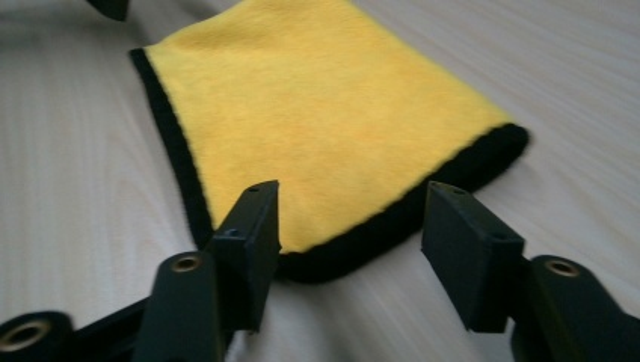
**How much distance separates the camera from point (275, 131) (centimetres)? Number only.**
18.4

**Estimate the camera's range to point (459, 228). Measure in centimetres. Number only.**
8.1

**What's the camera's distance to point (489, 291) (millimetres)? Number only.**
72

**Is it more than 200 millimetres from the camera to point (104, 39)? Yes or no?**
Yes.

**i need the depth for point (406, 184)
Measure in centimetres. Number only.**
15.6

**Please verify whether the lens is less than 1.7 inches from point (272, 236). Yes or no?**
No.

